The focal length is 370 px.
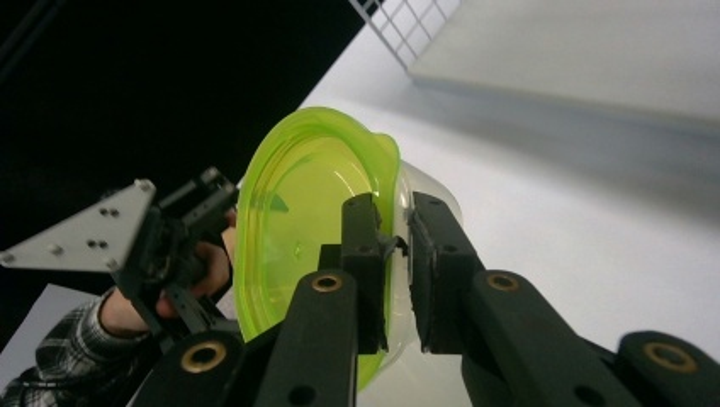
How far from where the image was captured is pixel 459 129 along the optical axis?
11.82 inches

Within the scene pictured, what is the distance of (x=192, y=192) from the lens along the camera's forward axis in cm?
29.3

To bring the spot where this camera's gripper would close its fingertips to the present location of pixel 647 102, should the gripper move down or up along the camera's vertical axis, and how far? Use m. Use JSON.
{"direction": "up", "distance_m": 0.060}

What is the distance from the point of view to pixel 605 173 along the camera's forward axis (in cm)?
20.7

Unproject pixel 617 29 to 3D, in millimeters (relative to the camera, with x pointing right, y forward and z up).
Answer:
(163, 231, 109)

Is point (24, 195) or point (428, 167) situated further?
point (24, 195)

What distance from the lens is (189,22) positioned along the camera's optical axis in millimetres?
967

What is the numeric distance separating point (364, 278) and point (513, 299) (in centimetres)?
3.0

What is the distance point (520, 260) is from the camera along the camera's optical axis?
21.6cm

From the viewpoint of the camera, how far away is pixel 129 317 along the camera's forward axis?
1.034 ft

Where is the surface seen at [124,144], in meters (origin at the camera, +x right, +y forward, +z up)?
(-0.653, 1.021, 0.162)

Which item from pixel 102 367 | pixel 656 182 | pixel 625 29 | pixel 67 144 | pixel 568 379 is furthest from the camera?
pixel 67 144

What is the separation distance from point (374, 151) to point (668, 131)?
171mm

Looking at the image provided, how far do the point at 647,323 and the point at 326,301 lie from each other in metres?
0.17

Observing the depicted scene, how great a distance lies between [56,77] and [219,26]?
1.350ft

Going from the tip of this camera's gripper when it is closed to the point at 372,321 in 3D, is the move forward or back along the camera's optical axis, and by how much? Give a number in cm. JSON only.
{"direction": "back", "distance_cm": 3.2}

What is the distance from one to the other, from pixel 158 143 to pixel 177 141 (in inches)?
1.95

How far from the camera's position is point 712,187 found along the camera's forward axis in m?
0.17

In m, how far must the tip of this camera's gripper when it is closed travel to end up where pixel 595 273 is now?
0.14

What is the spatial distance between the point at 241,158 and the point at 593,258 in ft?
3.71

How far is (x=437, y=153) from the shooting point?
0.30 meters

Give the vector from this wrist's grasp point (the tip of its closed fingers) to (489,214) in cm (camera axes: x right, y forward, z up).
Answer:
(7.8, 13.2, -0.1)

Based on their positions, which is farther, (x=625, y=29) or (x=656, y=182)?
(x=625, y=29)

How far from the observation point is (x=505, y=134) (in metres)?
0.27

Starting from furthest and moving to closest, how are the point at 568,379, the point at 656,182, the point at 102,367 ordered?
1. the point at 102,367
2. the point at 656,182
3. the point at 568,379

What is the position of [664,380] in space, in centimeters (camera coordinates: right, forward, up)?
(4.2, 5.1, -2.5)

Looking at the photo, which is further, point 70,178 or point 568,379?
point 70,178
